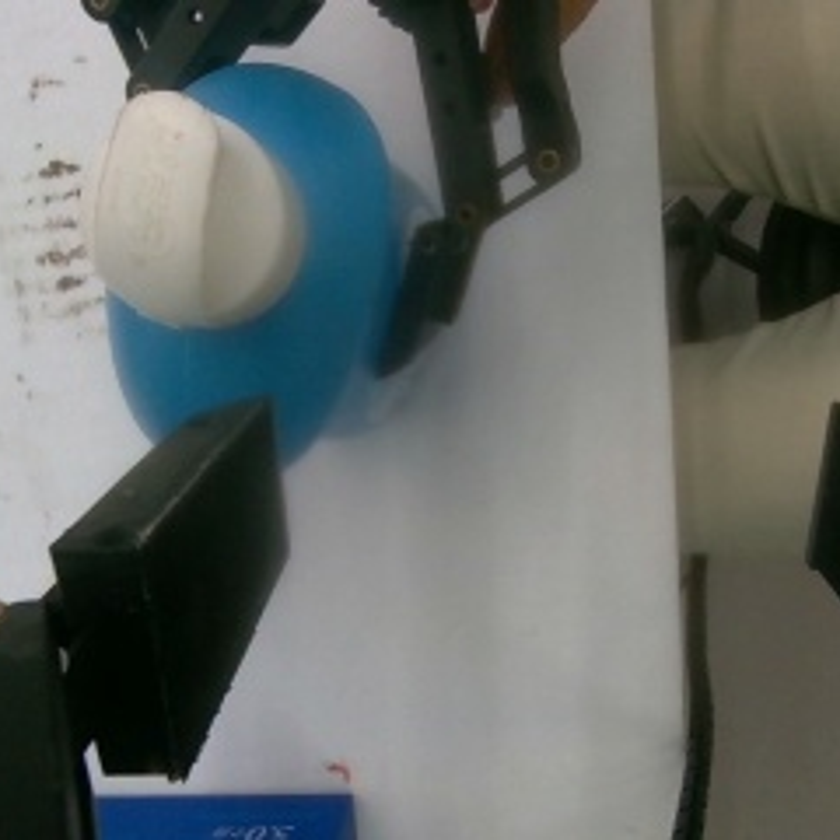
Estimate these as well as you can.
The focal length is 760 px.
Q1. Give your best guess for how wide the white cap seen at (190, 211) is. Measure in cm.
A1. My estimate is 4.1 centimetres.

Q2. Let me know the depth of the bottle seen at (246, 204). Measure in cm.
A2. It's 14.1 centimetres away.

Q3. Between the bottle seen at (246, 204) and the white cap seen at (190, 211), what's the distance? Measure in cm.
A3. 1.1 centimetres

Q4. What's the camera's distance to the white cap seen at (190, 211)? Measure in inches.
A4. 5.2 inches, roughly.

